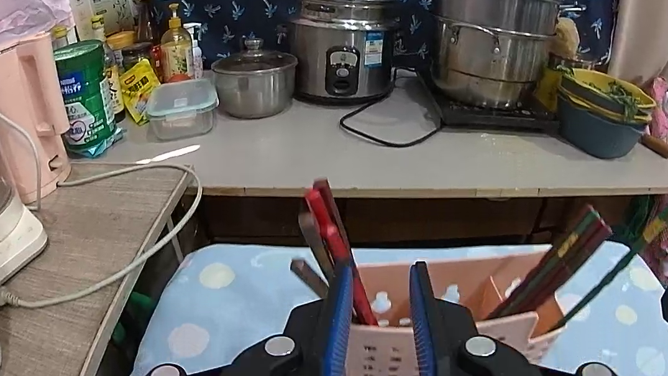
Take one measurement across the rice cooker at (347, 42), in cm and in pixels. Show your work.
True span ~ 23.2 cm
Opposite edges: (289, 40), (393, 45)
Span in the image = sqrt((393 - 289)**2 + (45 - 40)**2) = 104 px
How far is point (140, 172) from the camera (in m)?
0.51
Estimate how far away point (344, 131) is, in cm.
73.9
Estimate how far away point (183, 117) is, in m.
0.65
